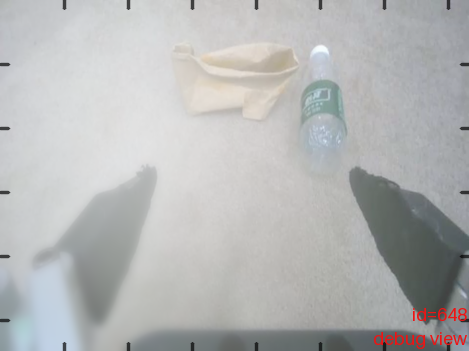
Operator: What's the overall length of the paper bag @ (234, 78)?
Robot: 172 millimetres.
